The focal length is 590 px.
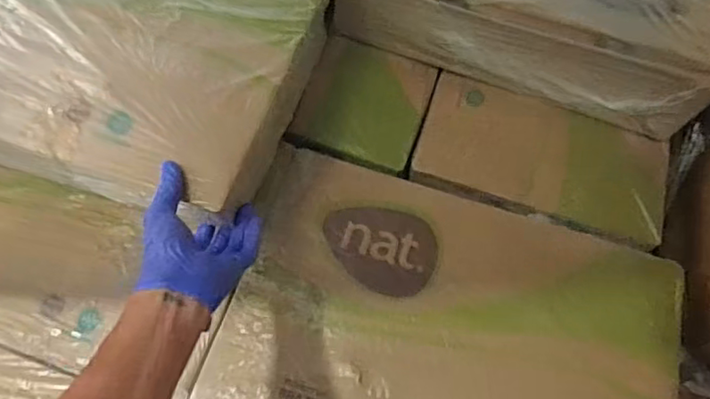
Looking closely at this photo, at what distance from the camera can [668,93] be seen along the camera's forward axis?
0.66 meters

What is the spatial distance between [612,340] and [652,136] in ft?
0.86

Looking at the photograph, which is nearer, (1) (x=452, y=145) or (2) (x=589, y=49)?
(2) (x=589, y=49)

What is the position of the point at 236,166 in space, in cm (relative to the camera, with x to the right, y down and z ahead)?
(-11.0, -3.2, 57.2)

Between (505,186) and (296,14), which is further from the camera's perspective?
(505,186)

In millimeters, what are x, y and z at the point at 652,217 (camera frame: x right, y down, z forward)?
(363, 22, 702)

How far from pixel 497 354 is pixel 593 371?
10.4cm

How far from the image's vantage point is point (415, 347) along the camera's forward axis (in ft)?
2.19

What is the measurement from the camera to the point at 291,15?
62.5 centimetres

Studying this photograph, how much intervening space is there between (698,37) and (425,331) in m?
0.45

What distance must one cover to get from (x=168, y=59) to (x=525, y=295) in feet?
1.53

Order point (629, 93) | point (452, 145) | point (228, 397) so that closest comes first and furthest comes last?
point (228, 397)
point (629, 93)
point (452, 145)

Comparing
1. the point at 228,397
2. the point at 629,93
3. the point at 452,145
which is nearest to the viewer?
the point at 228,397

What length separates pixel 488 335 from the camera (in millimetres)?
672

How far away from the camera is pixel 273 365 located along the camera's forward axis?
635 mm

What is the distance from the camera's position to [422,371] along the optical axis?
0.66 m

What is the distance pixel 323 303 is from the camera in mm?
662

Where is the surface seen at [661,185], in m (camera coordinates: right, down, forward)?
(0.381, -0.017, 0.713)

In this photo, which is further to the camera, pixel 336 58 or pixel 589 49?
pixel 336 58

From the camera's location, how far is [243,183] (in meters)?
0.59

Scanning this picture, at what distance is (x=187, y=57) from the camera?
1.993 feet

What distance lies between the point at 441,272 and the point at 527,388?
154mm

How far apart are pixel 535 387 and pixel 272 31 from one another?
477 mm
